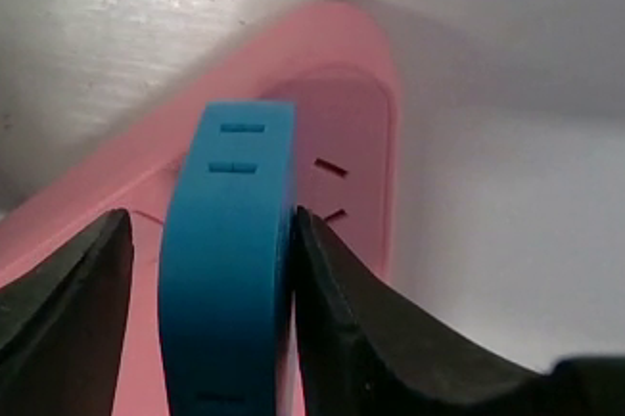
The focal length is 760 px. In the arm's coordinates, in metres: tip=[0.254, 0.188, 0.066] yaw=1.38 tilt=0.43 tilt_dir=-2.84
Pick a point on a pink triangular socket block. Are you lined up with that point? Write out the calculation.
Pink triangular socket block: at (324, 62)
Going straight down, the gripper lands at: (208, 229)
Offset right in the image ~ 0.018 m
Offset up in the image ~ 0.026 m
Image right, in the arm's axes = (cos(yaw), sin(yaw)) = (cos(1.38), sin(1.38)) = (0.190, 0.982)
Image up, in the arm's axes = (-sin(yaw), cos(yaw)) = (-0.982, 0.190)
Move = offset right * image right + offset up * image up = 0.018 * (0.190, 0.982) + 0.026 * (-0.982, 0.190) = (-0.022, 0.023) m
New position = tip + move = (0.254, 0.188) + (-0.022, 0.023) = (0.232, 0.211) m
Distance to move = sqrt((-0.022)**2 + 0.023**2) = 0.032 m
Lined up (within 0.02 m)? 0.032 >= 0.02, so no
